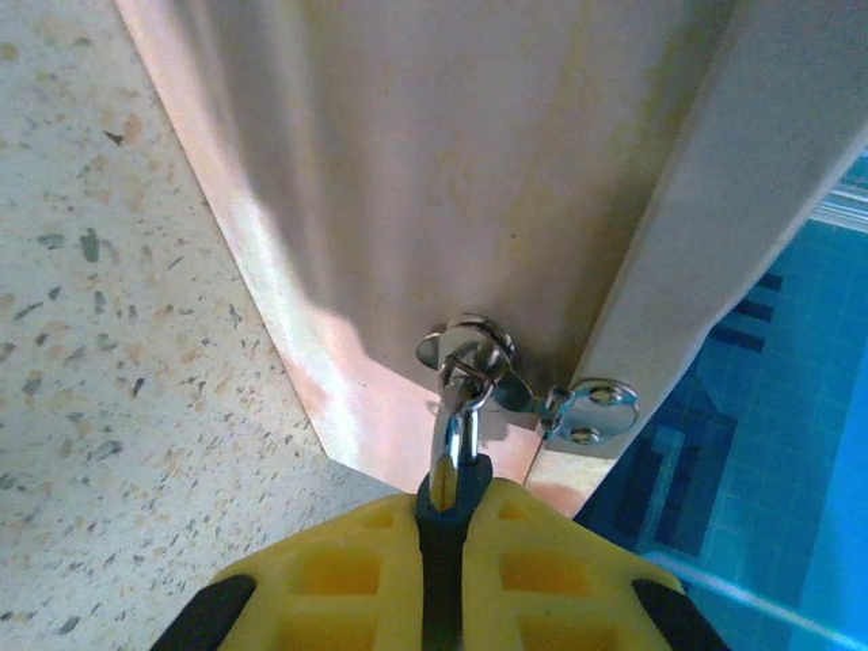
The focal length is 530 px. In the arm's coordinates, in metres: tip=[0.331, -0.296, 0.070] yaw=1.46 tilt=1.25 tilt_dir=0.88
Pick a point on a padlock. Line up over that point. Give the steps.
Padlock: pixel (444, 474)
Going straight down, the gripper lands at: (171, 405)
Error right in the image ~ 0.005 m
Error up in the image ~ 0.014 m, after correcting for the viewing angle (in raw pixels, the point is below the landing spot)
Image right, in the arm's axes = (cos(yaw), sin(yaw)) = (cos(1.46), sin(1.46)) = (0.111, 0.994)
Image up, in the arm's axes = (-sin(yaw), cos(yaw)) = (-0.994, 0.111)
Move = error right * image right + error up * image up = 0.005 * (0.111, 0.994) + 0.014 * (-0.994, 0.111) = (-0.013, 0.007) m
Goal = tip + move = (0.331, -0.296) + (-0.013, 0.007) = (0.318, -0.289) m
Distance to move = sqrt((-0.013)**2 + 0.007**2) = 0.015 m
Lined up before the move (within 0.02 m)? 0.015 < 0.02, so yes
